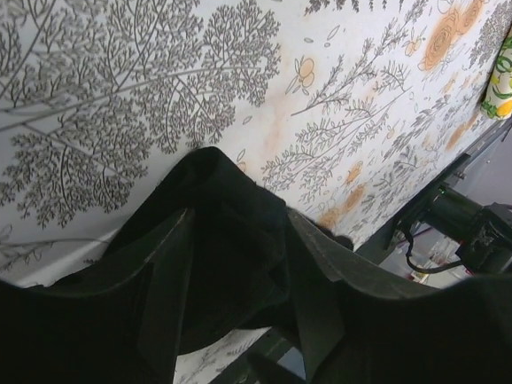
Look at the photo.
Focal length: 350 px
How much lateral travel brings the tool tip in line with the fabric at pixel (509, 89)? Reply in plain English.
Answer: Something like 30 centimetres right.
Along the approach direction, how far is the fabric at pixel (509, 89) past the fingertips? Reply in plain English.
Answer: 24 centimetres along the approach axis.
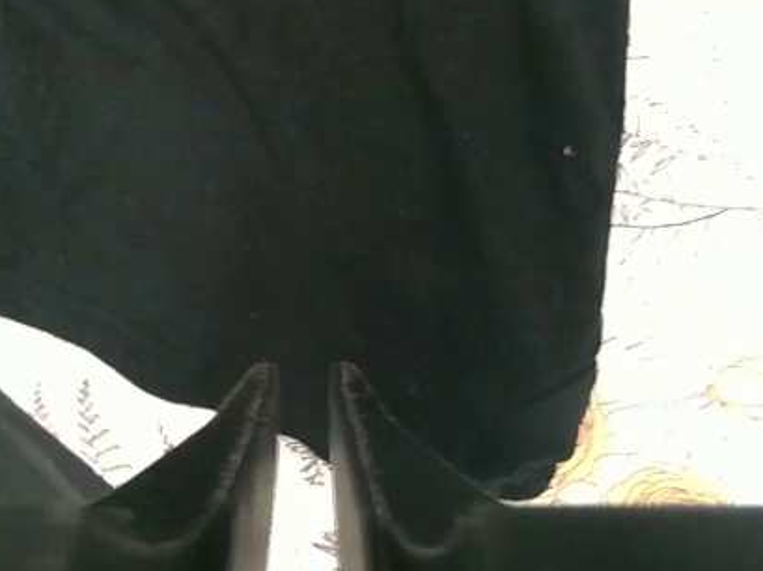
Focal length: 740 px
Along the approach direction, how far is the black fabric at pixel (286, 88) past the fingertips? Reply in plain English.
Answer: 7 centimetres along the approach axis.
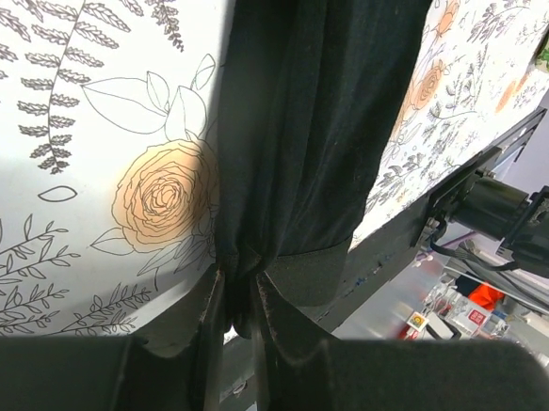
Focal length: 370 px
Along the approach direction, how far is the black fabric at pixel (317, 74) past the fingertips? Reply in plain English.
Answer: 3 centimetres along the approach axis.
